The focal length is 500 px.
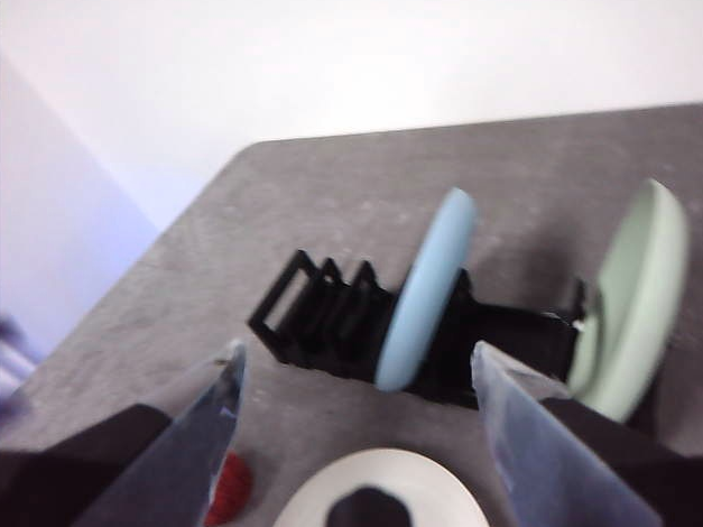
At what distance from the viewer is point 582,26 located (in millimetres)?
625

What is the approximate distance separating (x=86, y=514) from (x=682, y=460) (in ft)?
0.250

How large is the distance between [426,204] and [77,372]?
56.3cm

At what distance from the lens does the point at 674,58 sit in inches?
23.78

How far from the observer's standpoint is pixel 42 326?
146.5 centimetres

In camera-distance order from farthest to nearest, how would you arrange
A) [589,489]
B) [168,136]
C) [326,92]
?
[168,136]
[326,92]
[589,489]

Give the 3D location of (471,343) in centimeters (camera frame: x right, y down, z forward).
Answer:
(12.2, 8.2, 51.3)

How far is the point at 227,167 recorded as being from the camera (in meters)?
1.052

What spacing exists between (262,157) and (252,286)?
37.8 centimetres

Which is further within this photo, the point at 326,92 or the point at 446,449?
the point at 326,92

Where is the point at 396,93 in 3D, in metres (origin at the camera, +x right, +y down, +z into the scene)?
(0.074, -0.280, 0.830)

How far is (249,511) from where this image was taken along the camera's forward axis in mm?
490

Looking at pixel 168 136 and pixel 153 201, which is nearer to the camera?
pixel 168 136

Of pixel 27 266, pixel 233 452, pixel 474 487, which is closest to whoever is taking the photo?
pixel 474 487

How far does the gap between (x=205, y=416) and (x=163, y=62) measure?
1.081 m

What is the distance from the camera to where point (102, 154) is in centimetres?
142.8

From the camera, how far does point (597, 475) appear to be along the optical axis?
78mm

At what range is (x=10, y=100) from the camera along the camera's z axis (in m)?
1.297

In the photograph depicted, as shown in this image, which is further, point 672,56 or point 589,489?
point 672,56

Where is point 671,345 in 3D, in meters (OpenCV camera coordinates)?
(0.277, 0.071, 0.436)

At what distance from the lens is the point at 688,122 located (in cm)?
60.9

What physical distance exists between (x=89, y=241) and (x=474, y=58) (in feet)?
4.099

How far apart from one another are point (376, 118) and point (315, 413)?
550 millimetres
